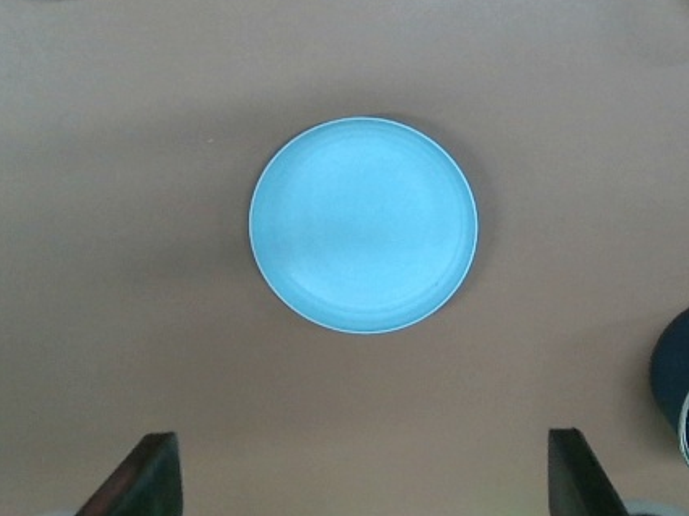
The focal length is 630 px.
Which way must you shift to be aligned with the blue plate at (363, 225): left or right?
Left
